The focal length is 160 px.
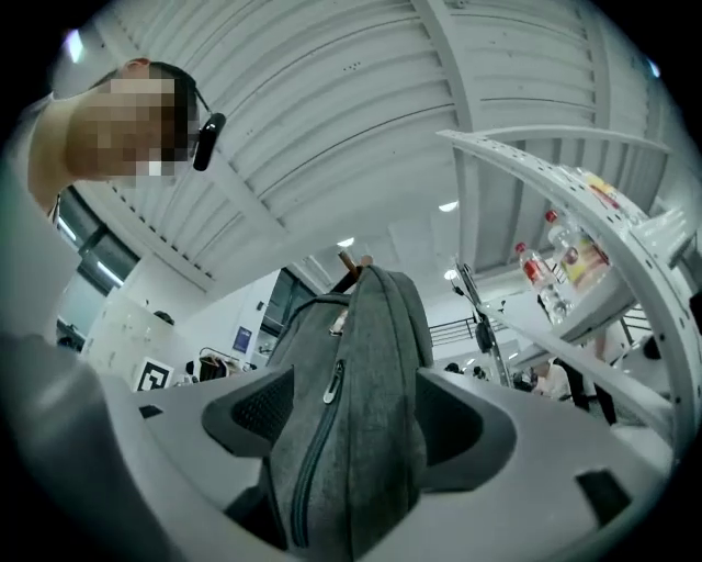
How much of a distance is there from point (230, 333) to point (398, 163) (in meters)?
3.33

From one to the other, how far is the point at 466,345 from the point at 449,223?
3923 mm

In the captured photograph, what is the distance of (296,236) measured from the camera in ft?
4.87

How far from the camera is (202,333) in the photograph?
1.99 m

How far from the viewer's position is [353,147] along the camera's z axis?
1.06 meters

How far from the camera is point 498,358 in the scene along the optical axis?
0.43 meters

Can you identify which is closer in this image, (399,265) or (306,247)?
(306,247)

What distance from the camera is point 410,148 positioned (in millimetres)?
1039

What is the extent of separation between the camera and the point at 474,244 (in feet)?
1.73

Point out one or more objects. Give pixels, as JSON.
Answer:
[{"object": "bag", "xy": [361, 352]}]

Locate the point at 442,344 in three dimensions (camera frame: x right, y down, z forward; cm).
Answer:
(305.4, 211.0, 500.7)

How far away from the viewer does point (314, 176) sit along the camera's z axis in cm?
122.8

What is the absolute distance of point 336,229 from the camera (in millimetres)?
1396

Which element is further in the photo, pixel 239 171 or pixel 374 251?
pixel 374 251

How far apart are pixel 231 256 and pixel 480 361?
755.5 centimetres

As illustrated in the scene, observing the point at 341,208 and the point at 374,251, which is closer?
the point at 341,208

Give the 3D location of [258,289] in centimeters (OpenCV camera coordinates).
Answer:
(-198.3, 16.0, 323.4)

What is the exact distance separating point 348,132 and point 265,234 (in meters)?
1.14
